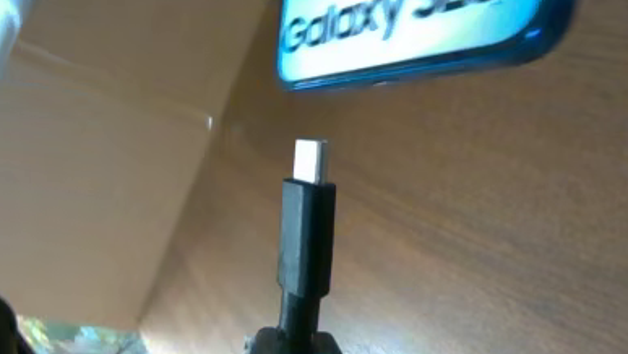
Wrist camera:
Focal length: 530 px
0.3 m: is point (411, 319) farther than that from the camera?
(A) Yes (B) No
A

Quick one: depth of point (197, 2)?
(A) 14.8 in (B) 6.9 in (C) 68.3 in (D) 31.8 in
D

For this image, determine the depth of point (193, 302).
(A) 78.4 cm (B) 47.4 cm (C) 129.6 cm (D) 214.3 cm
A

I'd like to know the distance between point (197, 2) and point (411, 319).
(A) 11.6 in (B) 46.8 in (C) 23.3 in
C

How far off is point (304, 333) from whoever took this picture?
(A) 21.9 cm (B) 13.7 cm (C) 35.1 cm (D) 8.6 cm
D

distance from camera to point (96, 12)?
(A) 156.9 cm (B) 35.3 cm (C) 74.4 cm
C

